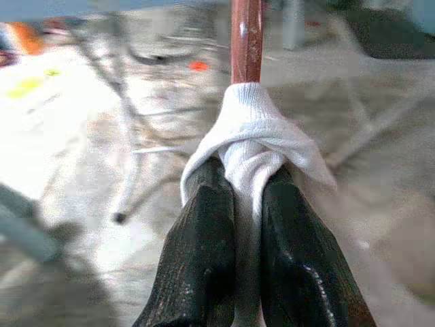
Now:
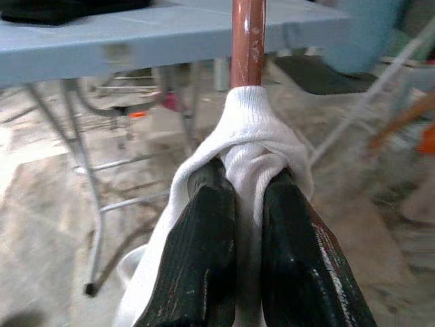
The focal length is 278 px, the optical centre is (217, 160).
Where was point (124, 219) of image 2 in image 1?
[160, 164]
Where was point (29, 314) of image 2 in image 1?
[75, 225]
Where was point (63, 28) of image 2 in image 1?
out of view
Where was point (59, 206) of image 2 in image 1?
[112, 144]
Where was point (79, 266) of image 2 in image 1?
[116, 197]
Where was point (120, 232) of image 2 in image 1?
[155, 175]
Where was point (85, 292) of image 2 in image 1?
[116, 220]
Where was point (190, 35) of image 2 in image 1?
out of view
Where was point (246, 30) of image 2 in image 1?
moved
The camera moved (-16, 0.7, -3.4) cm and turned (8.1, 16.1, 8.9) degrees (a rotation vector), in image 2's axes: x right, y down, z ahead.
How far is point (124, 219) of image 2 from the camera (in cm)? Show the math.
Same point in image 1: (160, 164)
Lens distortion: small
Without the rotation = (160, 164) rotated by (-8.1, -16.1, -8.9) degrees = (75, 223)
Shift in x = 75 - 124 = -49 px
Pixels from centre = 75 - 217 = -142 px
Depth = (focal length * move right - pixels from centre * move ahead) / shift = (278 * (-16) - (-142) * (-3.4)) / (-49) = (-4448 - 482.8) / (-49) = -4930.8 / (-49) = 100.6 cm
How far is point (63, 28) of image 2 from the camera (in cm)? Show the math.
Same point in image 1: out of view, so can't triangulate
Depth ~ 39.5 cm
